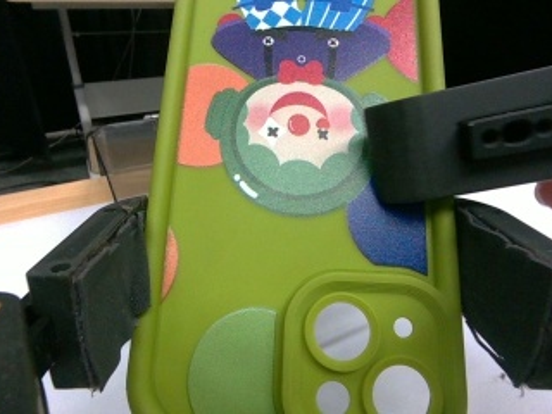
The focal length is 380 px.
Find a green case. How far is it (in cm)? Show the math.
Location: (302, 319)
Endpoints: (149, 207), (451, 207)
Apparent size = 451 - 149 = 302 px
Real size ≈ 6.8 cm
Depth = focal length · real size / apparent size = 380 · 6.8 / 302 = 8.6 cm
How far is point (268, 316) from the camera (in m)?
0.080
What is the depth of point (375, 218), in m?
0.084
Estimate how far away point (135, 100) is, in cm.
162.2
